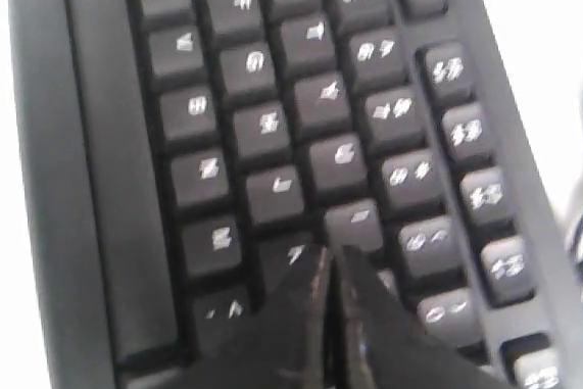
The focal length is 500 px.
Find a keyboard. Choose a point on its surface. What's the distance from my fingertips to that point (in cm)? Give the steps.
Where the fingertips would meet: pixel (332, 308), depth ≈ 12.0 cm
Keyboard: pixel (256, 127), depth ≈ 14.4 cm
Forward = object depth - fingertip depth = 14.4 - 12.0 = 2.4 cm
Right of the fingertips ≈ -2.1 cm
Down from the fingertips ≈ -4.5 cm
Total distance = sqrt(forward^2 + right^2 + down^2) = sqrt(2.4^2 + (-2.1)^2 + (-4.5)^2) = 5.5 cm
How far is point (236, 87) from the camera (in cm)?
14.6
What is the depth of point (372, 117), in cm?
14.5
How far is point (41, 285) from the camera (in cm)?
13.8
